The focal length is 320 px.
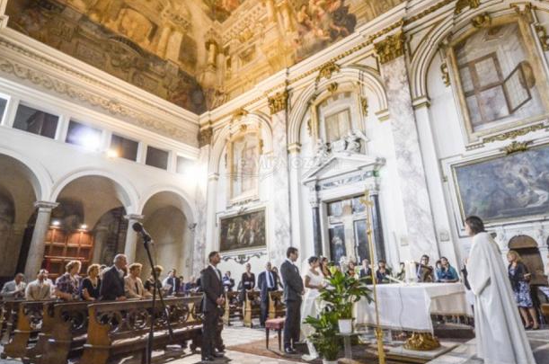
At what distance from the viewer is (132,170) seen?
12.5 m

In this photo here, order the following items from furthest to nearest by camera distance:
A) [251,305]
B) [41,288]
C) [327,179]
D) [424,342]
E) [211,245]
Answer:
1. [211,245]
2. [327,179]
3. [251,305]
4. [41,288]
5. [424,342]

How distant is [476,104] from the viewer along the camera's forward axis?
8052 millimetres

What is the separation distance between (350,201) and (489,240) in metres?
6.73

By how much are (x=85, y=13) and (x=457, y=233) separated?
14.2 m

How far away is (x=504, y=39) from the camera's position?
313 inches

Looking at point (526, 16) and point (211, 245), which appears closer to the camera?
point (526, 16)

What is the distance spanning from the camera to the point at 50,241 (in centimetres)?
1398

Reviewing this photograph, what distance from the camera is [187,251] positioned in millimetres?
14760

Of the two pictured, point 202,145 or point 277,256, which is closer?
point 277,256

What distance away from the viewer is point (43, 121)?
1065 centimetres

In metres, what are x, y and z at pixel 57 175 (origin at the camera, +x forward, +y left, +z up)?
(10.39, 6.84, 0.22)

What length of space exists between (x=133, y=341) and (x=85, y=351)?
1.77 feet

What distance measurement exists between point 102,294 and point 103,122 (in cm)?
883

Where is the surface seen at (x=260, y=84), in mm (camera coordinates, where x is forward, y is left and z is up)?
(13040, 576, 3980)

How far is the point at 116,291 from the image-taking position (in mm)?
5107

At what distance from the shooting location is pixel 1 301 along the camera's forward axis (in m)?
7.13

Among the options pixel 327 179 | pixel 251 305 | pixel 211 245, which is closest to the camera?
pixel 251 305

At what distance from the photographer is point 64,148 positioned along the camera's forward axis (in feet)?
35.3

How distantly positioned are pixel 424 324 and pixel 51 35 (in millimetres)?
13817

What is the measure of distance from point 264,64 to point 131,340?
11632 mm

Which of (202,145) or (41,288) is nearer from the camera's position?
(41,288)

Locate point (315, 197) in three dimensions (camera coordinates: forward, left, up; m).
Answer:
(10.65, -1.37, -0.49)
